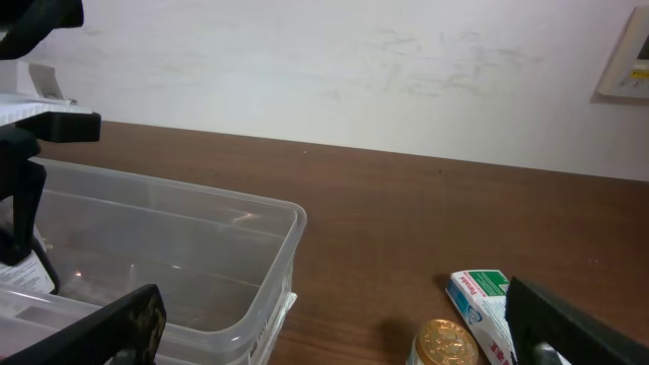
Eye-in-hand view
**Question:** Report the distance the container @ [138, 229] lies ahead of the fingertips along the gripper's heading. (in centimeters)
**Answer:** 19.8 centimeters

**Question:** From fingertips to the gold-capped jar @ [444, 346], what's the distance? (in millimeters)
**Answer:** 168 millimeters

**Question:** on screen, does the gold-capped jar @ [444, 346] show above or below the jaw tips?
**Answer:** below

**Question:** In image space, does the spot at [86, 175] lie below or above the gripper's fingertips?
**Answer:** above

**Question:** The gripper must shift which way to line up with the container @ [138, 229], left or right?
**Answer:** left

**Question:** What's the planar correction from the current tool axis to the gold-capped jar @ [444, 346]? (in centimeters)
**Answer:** right by 8.2 centimeters / down by 12.1 centimeters

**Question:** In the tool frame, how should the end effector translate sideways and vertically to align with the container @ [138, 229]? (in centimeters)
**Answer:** left by 18.1 centimeters / down by 10.5 centimeters

